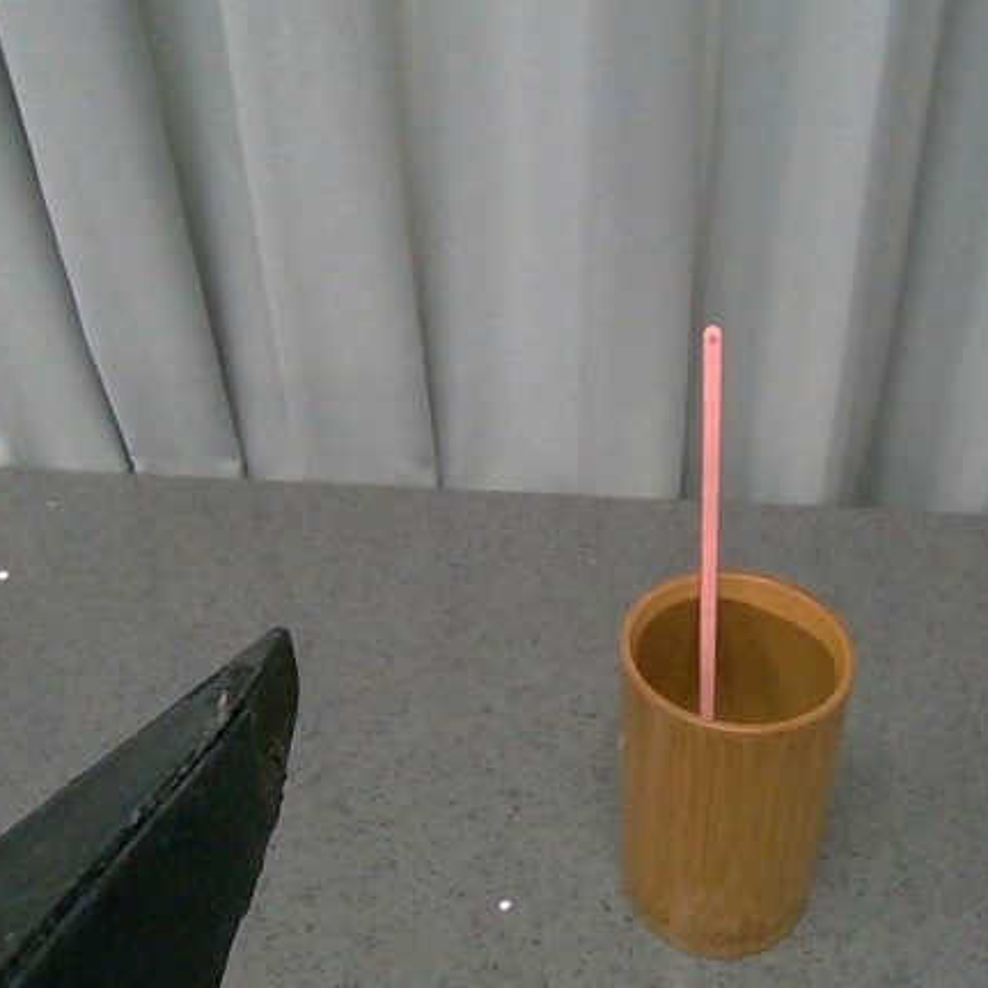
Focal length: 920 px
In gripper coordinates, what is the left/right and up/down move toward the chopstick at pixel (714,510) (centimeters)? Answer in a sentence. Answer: Aligning the claw with the chopstick at pixel (714,510) in the gripper frame takes 4.3 centimeters to the right and 12.6 centimeters down.
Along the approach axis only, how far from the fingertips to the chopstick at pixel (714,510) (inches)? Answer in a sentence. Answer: The axial distance from the jaws to the chopstick at pixel (714,510) is 8.5 inches.
